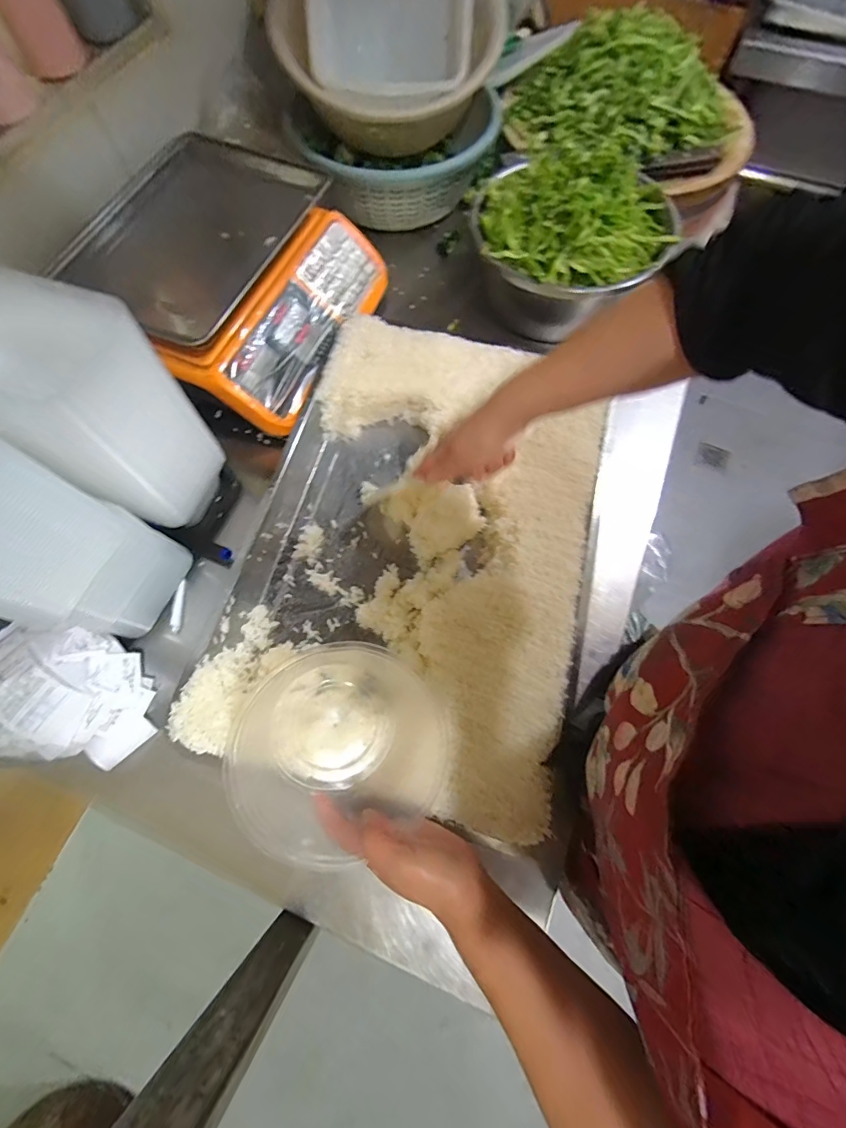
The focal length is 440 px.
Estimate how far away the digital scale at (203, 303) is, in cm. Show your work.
Endpoints: (85, 225), (304, 408)
Actual span ≈ 39.3 cm
Span in the image = √((304 − 85)² + (408 − 225)²) = 285 px
Depth = focal length × actual span / span in the image = 440 × 39.3 / 285 = 60.7 cm
